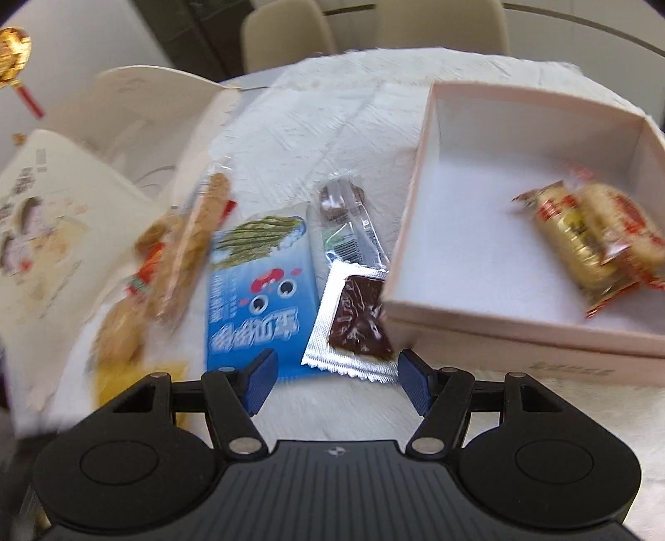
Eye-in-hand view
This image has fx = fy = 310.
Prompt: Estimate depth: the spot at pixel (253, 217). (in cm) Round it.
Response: 28 cm

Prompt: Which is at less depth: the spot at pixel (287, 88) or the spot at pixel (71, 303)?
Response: the spot at pixel (71, 303)

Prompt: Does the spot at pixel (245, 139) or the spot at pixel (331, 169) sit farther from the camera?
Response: the spot at pixel (245, 139)

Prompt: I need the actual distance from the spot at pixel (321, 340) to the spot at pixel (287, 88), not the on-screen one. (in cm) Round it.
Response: 43 cm

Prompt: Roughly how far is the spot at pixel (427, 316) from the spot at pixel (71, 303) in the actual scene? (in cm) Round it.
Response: 41 cm

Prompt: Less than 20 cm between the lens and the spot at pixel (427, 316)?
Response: yes

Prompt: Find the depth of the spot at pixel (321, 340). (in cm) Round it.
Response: 19 cm

